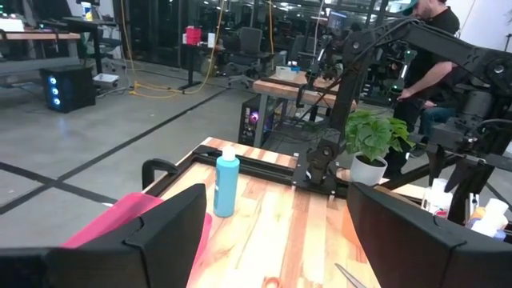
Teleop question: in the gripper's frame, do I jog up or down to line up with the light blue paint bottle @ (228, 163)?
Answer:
down
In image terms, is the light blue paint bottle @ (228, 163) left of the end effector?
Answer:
yes
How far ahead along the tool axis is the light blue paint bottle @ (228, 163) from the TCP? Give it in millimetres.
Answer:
406 millimetres
